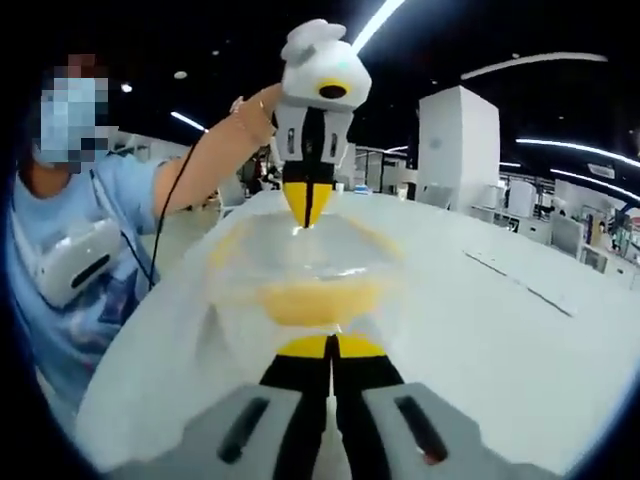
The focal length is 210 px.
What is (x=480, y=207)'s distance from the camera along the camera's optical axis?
220.0 centimetres

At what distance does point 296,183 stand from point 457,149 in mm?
3091

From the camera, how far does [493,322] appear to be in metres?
0.18

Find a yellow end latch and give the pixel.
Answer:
(318, 300)

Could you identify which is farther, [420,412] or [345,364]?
[345,364]

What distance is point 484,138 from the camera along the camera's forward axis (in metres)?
2.31

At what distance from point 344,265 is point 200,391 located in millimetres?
261

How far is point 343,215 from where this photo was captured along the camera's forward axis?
732 mm

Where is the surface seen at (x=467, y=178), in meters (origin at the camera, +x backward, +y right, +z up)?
(-2.414, 1.900, 0.899)

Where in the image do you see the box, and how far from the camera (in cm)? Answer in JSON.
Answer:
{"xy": [300, 271], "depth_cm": 28.9}

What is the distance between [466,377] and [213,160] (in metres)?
0.39

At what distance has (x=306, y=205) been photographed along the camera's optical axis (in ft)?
0.68

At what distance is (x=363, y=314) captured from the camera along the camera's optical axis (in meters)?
0.20

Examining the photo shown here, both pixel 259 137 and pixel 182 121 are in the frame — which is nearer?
pixel 259 137

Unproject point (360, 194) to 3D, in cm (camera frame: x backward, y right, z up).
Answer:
(-161.2, 22.5, 37.6)

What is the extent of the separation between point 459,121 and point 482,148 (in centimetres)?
56.9

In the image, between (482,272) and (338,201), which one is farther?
(338,201)

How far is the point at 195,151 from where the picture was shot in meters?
0.25

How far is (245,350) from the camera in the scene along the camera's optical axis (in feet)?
0.47
